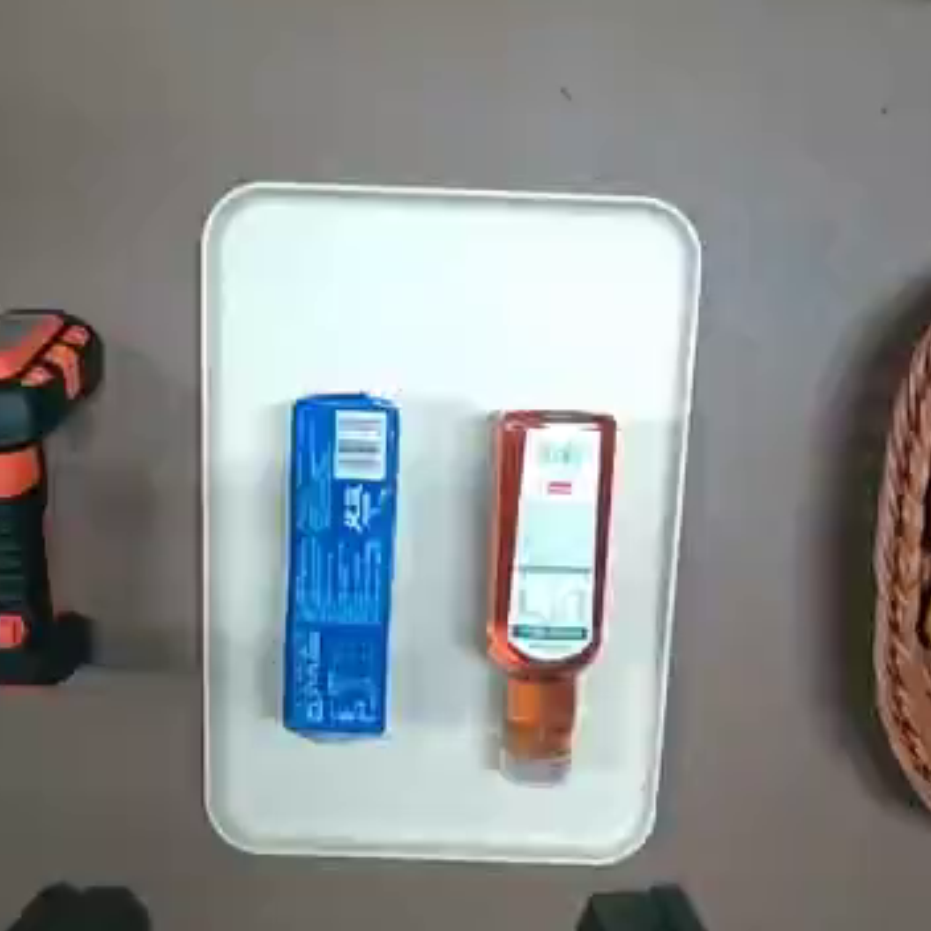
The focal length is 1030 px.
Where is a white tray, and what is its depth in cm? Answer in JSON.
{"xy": [466, 308], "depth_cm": 55.4}
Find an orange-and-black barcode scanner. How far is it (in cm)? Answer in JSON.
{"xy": [27, 366], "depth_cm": 49.7}
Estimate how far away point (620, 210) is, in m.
0.544
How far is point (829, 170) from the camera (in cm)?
54.0
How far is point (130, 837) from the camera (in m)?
0.617
